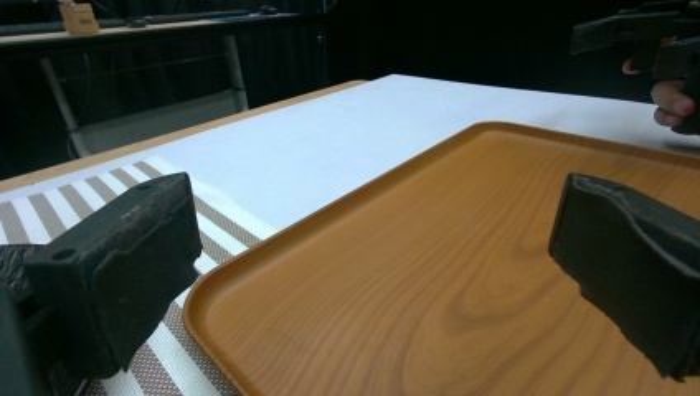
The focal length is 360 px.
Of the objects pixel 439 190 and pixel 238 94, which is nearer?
pixel 439 190

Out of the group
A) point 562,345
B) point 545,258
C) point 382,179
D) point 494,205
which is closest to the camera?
point 562,345

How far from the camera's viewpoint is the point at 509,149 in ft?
1.215

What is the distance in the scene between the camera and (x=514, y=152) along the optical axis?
1.186 ft

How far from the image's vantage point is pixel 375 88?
64.2 cm

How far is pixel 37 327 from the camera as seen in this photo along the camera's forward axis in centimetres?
5.1

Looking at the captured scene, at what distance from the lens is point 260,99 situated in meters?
1.713

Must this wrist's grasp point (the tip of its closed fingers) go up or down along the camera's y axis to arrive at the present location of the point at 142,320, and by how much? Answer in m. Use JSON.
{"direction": "down", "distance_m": 0.020}

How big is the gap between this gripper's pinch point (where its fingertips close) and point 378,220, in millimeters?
152

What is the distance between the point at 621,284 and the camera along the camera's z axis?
66 millimetres

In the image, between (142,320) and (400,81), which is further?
(400,81)

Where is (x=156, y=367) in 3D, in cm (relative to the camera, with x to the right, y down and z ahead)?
(-9.1, 7.9, 16.6)

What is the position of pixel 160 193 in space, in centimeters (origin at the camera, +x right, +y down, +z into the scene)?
(-3.8, -0.1, 7.1)

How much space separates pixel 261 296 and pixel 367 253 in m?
0.070

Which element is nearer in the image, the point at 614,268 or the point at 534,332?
the point at 614,268

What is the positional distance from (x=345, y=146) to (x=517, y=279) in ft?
0.812

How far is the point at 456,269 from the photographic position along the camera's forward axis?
0.212m

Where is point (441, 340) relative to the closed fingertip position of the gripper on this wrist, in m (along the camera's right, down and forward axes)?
(0.034, 0.066, 0.059)

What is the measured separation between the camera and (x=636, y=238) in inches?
2.45

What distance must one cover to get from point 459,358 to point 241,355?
0.100 meters

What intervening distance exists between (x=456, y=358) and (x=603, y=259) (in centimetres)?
11.0

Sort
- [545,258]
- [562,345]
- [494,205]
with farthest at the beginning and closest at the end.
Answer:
1. [494,205]
2. [545,258]
3. [562,345]

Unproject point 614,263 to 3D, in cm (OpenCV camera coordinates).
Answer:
(5.0, 1.2, 6.7)

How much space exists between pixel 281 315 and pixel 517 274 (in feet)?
0.444

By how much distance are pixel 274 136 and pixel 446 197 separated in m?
0.243

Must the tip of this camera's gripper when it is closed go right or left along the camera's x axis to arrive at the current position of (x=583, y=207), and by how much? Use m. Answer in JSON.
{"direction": "right", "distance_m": 0.039}

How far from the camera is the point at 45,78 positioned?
39.79 inches
